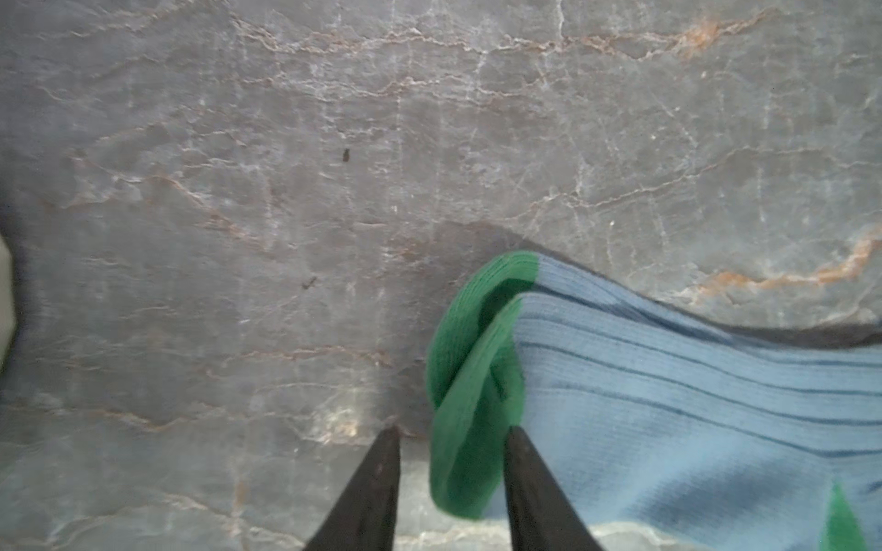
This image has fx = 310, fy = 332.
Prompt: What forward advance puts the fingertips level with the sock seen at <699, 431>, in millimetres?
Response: About 21 millimetres.

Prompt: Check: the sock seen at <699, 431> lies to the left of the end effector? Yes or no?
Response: No.

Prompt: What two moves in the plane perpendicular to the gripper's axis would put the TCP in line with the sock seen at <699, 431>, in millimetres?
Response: 102 millimetres right; 22 millimetres down.

